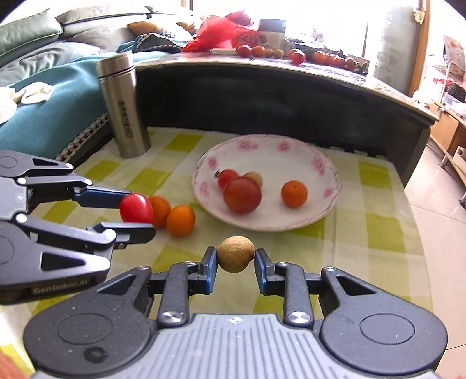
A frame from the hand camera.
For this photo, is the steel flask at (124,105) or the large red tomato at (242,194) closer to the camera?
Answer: Looks like the large red tomato.
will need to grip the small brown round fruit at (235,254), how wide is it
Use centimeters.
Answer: Somewhere near 2.6 cm.
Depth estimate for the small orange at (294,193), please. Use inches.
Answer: Close to 9.4 in.
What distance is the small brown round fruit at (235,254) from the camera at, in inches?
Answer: It's 5.2 in away.
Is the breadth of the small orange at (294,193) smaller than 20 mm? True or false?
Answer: false
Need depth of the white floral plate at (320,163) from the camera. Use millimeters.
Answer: I'd say 276 mm.
